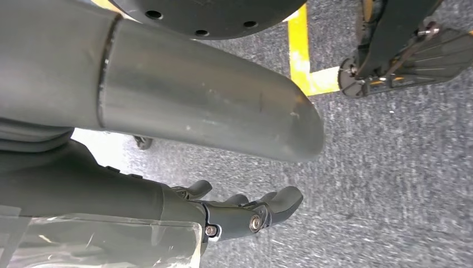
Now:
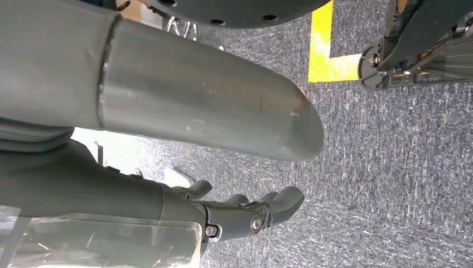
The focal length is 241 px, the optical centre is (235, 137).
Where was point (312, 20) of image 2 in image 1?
[289, 40]
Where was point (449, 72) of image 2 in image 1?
[420, 75]
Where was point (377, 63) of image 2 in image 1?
[355, 73]
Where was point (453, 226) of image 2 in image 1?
[449, 223]
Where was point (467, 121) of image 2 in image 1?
[445, 119]
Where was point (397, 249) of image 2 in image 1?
[400, 253]
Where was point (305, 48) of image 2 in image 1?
[286, 66]
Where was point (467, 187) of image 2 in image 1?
[456, 182]
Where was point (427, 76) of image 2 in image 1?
[401, 81]
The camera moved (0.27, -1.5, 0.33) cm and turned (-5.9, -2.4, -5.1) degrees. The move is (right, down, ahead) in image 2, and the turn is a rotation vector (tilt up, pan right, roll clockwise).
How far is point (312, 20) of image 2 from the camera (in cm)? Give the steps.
In image 1: (289, 40)
Lens distortion: small
Without the rotation = (289, 40) rotated by (5.9, 2.4, 5.1) degrees = (313, 15)
Shift in y = 15 - 20 = -5 px, too small to triangulate
Estimated depth ≈ 65.2 cm
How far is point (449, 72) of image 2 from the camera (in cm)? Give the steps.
In image 1: (420, 75)
Lens distortion: small
Without the rotation = (420, 75) rotated by (5.9, 2.4, 5.1) degrees = (449, 64)
Shift in y = 64 - 72 = -8 px, too small to triangulate
Estimated depth ≈ 42.2 cm
